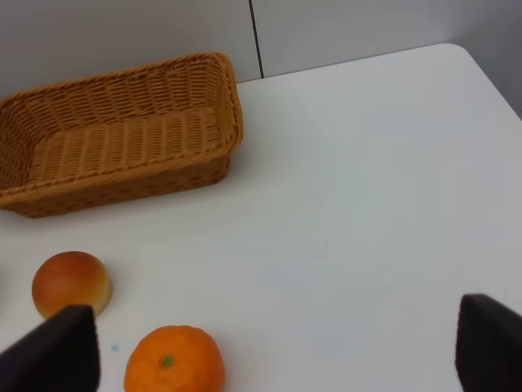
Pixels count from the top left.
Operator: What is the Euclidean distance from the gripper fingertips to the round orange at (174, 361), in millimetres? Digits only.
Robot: 247
